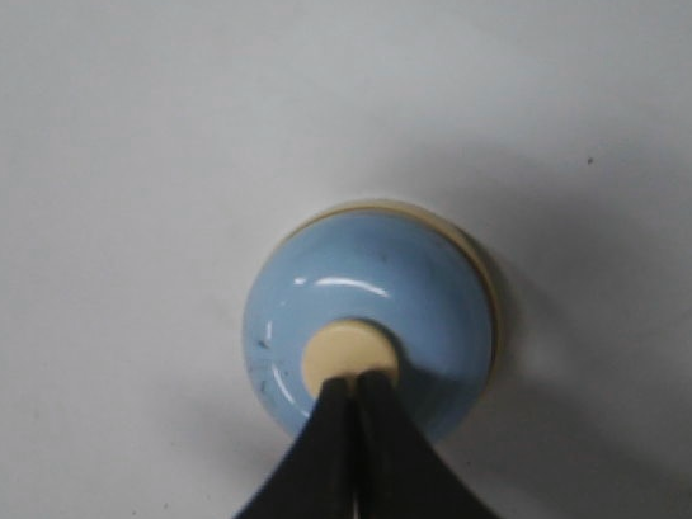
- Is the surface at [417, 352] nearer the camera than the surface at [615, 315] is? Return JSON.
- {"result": true}
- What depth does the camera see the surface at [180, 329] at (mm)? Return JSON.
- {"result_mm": 176}
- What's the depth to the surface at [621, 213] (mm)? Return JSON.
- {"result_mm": 156}
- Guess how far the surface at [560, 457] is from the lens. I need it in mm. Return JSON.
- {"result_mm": 165}
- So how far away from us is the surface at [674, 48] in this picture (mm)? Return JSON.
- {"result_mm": 149}
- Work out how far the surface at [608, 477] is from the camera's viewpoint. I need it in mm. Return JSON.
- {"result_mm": 164}
